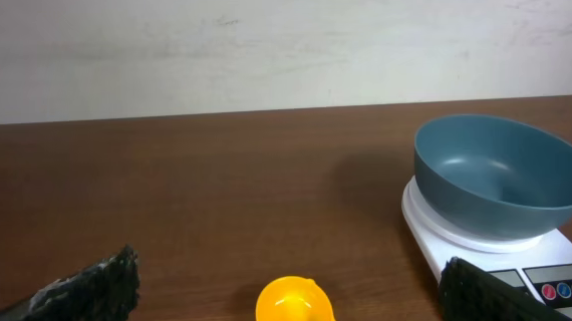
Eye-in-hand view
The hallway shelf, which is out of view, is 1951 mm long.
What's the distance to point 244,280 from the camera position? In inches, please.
About 13 inches

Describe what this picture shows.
A blue-grey bowl rests on a white scale on a brown wooden table, with a small yellow object and dark gripper fingers at the bottom and a pale wall behind.

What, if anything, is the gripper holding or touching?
The gripper is not holding or touching anything.

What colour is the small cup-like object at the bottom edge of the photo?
It is yellow.

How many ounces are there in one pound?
16 ounces

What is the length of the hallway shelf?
1951 mm

